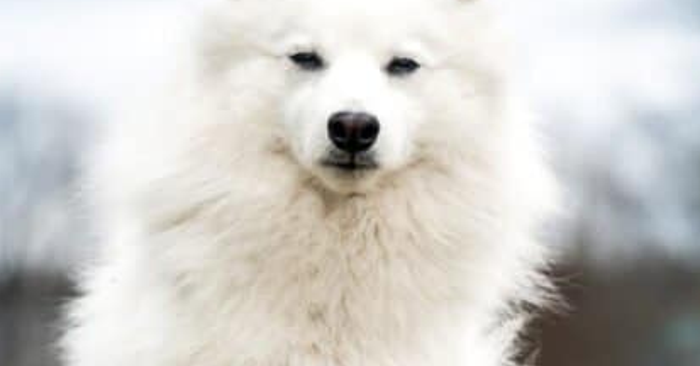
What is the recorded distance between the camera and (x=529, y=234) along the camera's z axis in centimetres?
474

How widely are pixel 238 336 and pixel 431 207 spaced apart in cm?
62

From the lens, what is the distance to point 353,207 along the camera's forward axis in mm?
4359

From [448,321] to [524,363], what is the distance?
1.09 m

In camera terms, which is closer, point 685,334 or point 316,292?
point 316,292

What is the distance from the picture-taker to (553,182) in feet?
15.8

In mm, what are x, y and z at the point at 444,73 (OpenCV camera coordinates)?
(253, -291, 4417)

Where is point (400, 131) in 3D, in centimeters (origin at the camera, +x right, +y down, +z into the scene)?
(13, -13, 423)

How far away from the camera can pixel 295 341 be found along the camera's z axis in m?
4.27

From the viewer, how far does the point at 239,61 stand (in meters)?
4.44

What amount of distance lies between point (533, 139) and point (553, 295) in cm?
49

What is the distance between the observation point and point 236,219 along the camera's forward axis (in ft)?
14.2

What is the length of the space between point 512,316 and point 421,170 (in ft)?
2.54

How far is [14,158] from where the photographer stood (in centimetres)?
3899

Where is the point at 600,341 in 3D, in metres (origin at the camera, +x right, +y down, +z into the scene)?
(6.62, 4.18, 43.27)

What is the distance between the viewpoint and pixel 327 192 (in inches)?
172

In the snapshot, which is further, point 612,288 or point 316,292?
point 612,288

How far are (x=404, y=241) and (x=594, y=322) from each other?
3923 cm

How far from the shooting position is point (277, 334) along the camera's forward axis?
426 cm

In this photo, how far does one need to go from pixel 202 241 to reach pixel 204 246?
2 centimetres

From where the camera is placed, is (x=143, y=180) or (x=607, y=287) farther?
(x=607, y=287)
